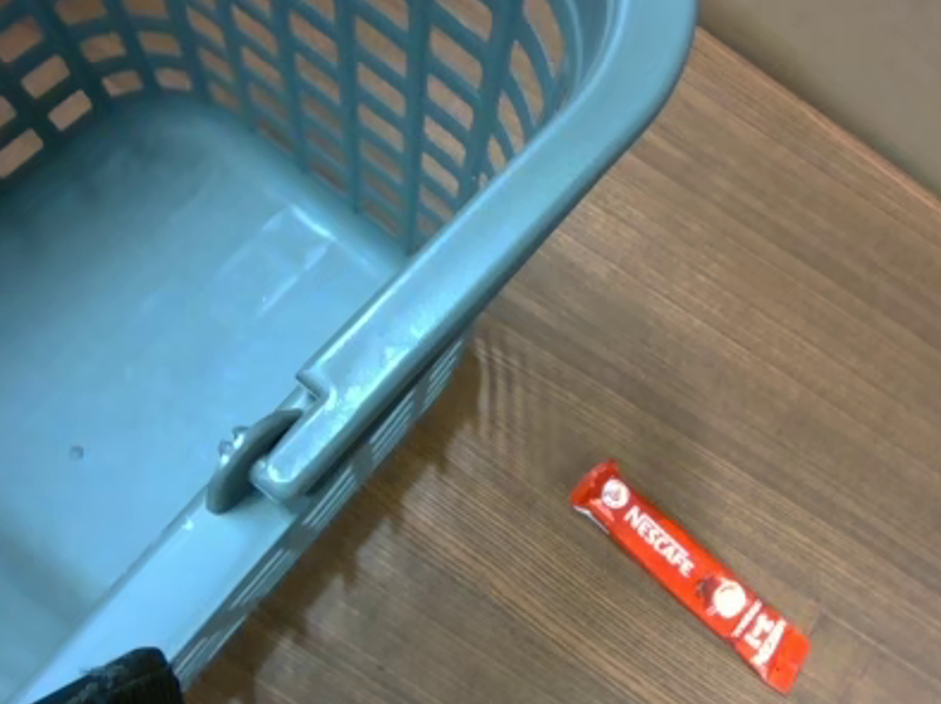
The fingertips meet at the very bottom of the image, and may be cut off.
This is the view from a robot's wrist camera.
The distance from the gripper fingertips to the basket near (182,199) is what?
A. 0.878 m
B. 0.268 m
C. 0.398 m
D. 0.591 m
C
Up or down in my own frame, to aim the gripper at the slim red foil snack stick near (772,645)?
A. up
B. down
B
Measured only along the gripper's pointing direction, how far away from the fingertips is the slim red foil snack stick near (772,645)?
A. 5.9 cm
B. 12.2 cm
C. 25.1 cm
C
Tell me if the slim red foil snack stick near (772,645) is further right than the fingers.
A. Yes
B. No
A
